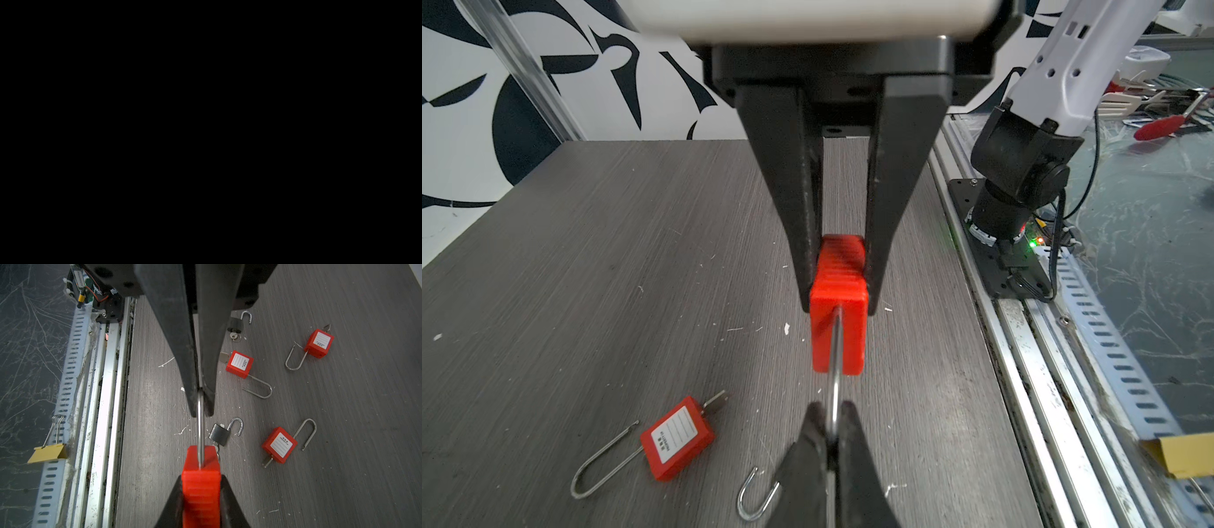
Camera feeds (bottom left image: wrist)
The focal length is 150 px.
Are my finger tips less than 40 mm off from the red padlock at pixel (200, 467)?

Yes.

